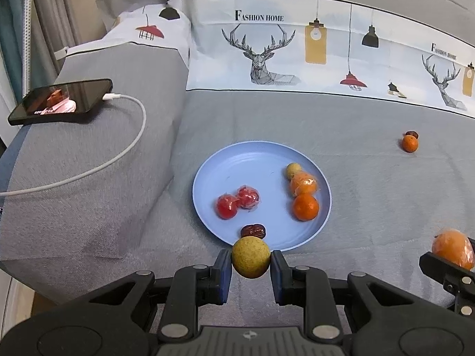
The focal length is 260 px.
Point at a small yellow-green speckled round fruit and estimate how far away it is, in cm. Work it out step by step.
Pixel: (251, 257)
Opposite edges: (231, 257), (270, 257)
Size in the image = 270 - 231 = 39 px
True size ≈ 2.1 cm
Distance from the camera = focal length · true size / size in the image = 260 · 2.1 / 39 = 14.0 cm
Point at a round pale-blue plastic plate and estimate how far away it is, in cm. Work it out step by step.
Pixel: (225, 166)
Opposite edges: (192, 186), (332, 203)
Size in the image = √((332 - 192)² + (203 - 186)²) = 141 px
True size ≈ 20.3 cm
Distance from the camera = focal length · true size / size in the image = 260 · 20.3 / 141 = 37.4 cm
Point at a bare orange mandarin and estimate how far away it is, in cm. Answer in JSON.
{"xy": [305, 207], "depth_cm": 35.0}
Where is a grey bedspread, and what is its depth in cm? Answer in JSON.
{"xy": [380, 197], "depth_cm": 39.9}
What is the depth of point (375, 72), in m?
0.634
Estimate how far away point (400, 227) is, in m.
0.363
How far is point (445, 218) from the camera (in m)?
0.374
